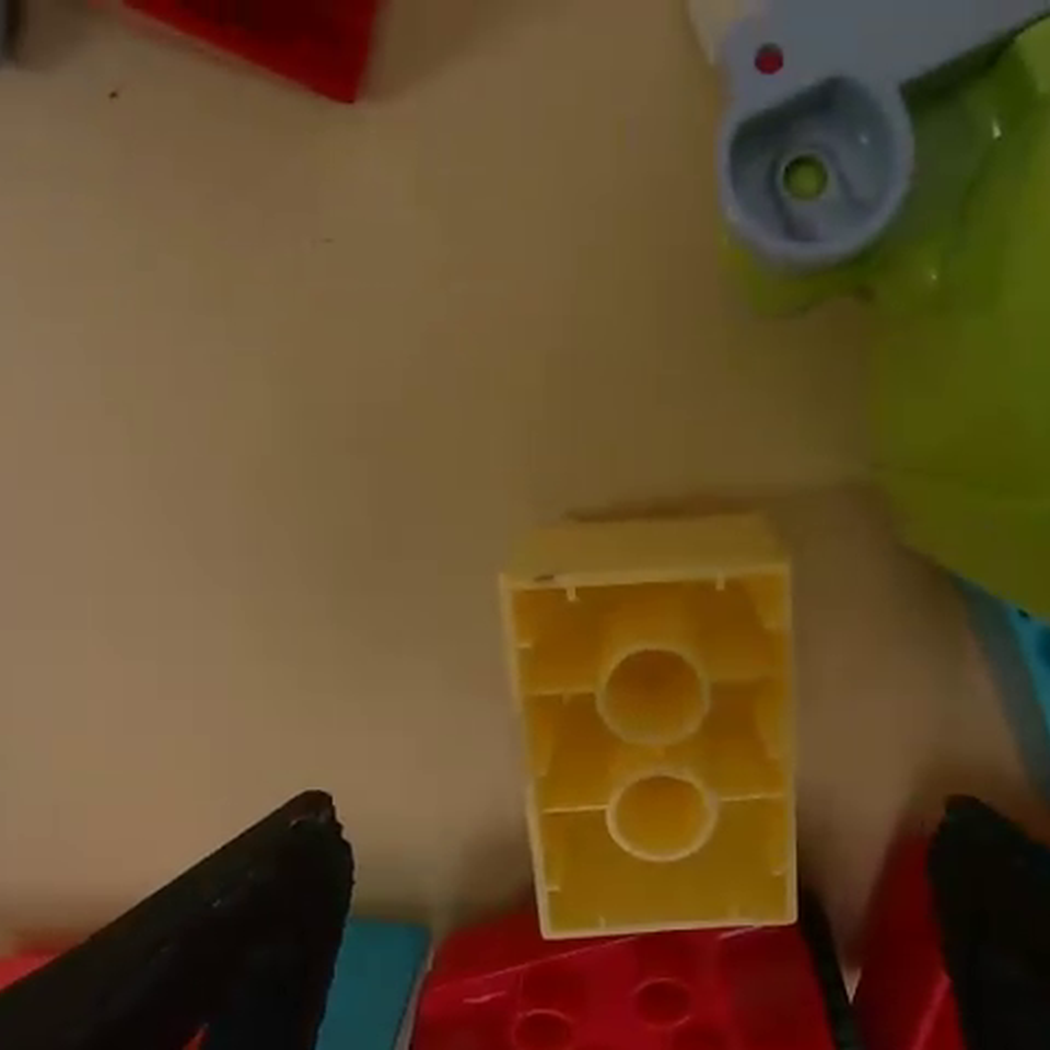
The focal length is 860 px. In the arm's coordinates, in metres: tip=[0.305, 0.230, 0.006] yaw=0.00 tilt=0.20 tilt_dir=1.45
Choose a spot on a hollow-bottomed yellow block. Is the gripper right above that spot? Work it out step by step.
Hollow-bottomed yellow block: pixel (648, 628)
Where the gripper would land: (633, 797)
Error right in the image ≈ 0.002 m
Error up in the image ≈ 0.022 m
Image right, in the arm's axes = (cos(yaw), sin(yaw)) = (cos(0.00), sin(0.00)) = (1.000, 0.000)
Image up, in the arm's axes = (-sin(yaw), cos(yaw)) = (0.000, 1.000)
Move = error right · image right + error up · image up = 0.002 · (1.000, 0.000) + 0.022 · (0.000, 1.000) = (0.002, 0.022) m
Target = tip + move = (0.305, 0.230) + (0.002, 0.022) = (0.307, 0.252) m
Length of the move = √(0.002² + 0.022²) = 0.022 m
Lined up (within 0.02 m)? 0.022 ≥ 0.02, so no
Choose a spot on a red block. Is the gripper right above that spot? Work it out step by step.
Red block: pixel (696, 989)
Where the gripper would land: (633, 797)
Error right in the image ≈ 0.008 m
Error up in the image ≈ -0.028 m
Image right, in the arm's axes = (cos(yaw), sin(yaw)) = (cos(0.00), sin(0.00)) = (1.000, 0.000)
Image up, in the arm's axes = (-sin(yaw), cos(yaw)) = (0.000, 1.000)
Move = error right · image right + error up · image up = 0.008 · (1.000, 0.000) + (-0.028) · (0.000, 1.000) = (0.008, -0.028) m
Target = tip + move = (0.305, 0.230) + (0.008, -0.028) = (0.313, 0.202) m
Length of the move = √(0.008² + (-0.028)²) = 0.029 m
Lined up (within 0.02 m)? 0.029 ≥ 0.02, so no
